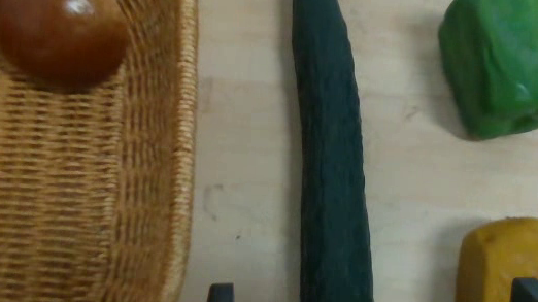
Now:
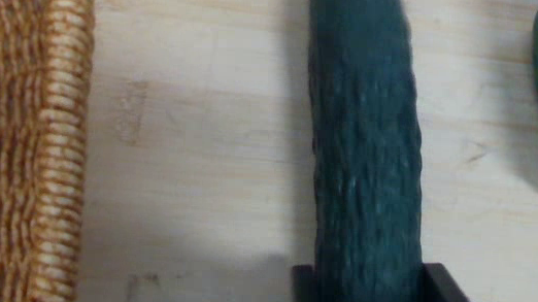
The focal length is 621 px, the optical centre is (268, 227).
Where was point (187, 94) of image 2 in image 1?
[235, 84]
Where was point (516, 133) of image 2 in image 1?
[435, 100]
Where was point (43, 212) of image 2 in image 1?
[180, 108]
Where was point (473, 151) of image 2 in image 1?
[409, 111]
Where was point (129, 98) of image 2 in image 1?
[201, 87]
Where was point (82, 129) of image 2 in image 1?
[195, 73]
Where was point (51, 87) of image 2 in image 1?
[182, 52]
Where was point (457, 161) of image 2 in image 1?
[399, 117]
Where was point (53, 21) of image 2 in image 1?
[181, 23]
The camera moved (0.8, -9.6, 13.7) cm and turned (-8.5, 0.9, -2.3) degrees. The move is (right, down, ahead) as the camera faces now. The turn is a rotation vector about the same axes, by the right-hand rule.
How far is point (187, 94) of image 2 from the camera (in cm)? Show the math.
In image 1: (235, 84)
Lens distortion: small
Without the rotation = (235, 84) rotated by (8.5, -0.9, 2.3) degrees = (231, -19)
Shift in y = -19 - 94 = -113 px
Pixels from centre = -19 - 227 = -246 px
Depth = (focal length · move down - pixels from centre · move ahead) / shift = (621 · (-9.6) - (-246) · 13.7) / (-113) = (-5961.6 - (-3370.2)) / (-113) = -2591.4 / (-113) = 22.9 cm
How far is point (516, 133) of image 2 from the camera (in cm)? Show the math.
In image 1: (435, 100)
Lens distortion: small
Without the rotation = (435, 100) rotated by (8.5, -0.9, 2.3) degrees = (438, 8)
Shift in y = 8 - 133 = -125 px
Pixels from centre = 8 - 227 = -219 px
Depth = (focal length · move down - pixels from centre · move ahead) / shift = (621 · (-9.6) - (-219) · 13.7) / (-125) = (-5961.6 - (-3000.3)) / (-125) = -2961.3 / (-125) = 23.7 cm
